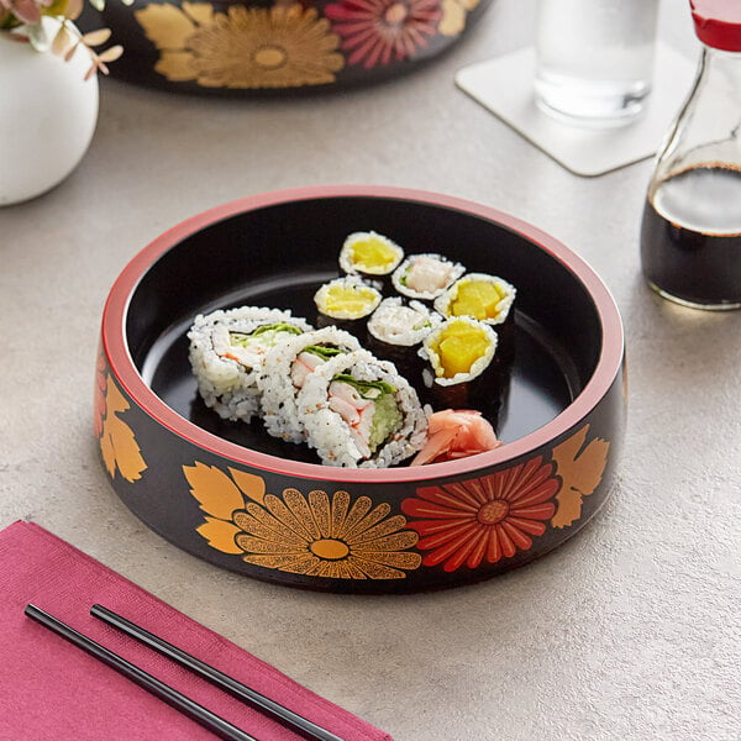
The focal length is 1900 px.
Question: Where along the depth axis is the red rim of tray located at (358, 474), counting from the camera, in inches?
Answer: Estimated at 25.3 in.

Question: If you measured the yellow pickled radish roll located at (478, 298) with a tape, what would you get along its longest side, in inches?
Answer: That's around 1.2 in.

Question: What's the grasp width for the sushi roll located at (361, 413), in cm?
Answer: Around 4.2 cm, I'd say.

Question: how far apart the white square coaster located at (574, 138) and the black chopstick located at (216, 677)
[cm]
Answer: Just about 40.5 cm.

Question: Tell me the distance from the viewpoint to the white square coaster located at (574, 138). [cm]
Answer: Somewhere near 94.5 cm.

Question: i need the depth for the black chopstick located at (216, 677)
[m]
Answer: It's roughly 0.641 m from the lens.

